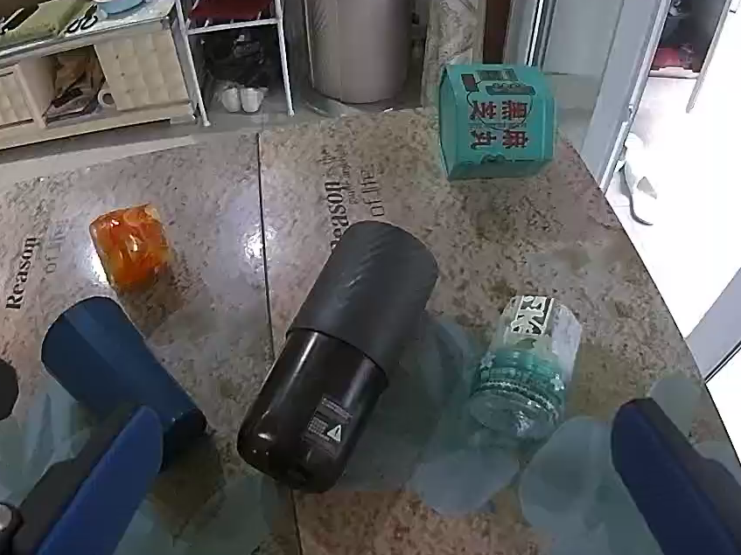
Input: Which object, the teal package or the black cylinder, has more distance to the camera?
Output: teal package
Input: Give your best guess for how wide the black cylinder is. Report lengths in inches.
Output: 3
